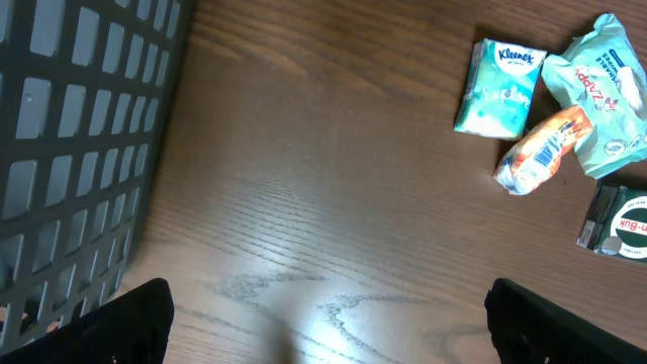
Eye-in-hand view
Operator: Determine if the round label located at x=619, y=221 is positioned left of the end effector. (Y/N)
Robot: N
Operator: The round label located at x=619, y=221: still ahead of the fingertips after they advance 21 cm in the direction they face? (Y/N)
Robot: N
